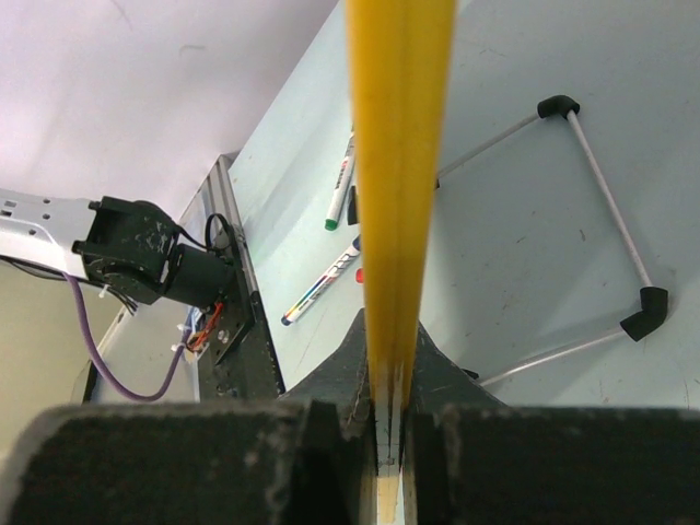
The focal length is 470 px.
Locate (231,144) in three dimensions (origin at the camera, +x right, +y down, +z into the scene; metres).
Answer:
(-0.192, -0.193, 0.791)

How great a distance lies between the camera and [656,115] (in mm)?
227

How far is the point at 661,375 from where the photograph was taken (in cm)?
18.4

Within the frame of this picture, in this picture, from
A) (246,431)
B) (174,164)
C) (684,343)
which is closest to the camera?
(246,431)

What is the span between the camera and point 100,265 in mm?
456

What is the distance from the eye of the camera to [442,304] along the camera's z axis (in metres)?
0.293

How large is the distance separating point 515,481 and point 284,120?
64.0 centimetres

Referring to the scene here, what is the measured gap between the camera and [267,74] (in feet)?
2.420

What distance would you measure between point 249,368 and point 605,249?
33.6 cm

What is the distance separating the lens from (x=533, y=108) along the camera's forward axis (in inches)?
11.58

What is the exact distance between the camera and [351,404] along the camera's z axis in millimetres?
76

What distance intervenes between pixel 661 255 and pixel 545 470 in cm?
21.3

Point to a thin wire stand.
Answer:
(613, 201)

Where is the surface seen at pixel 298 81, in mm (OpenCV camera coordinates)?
(-69, -246, 648)

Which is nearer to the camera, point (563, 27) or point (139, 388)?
point (563, 27)

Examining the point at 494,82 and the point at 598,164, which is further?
the point at 494,82

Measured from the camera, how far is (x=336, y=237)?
421 millimetres

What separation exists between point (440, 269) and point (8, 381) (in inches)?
38.23
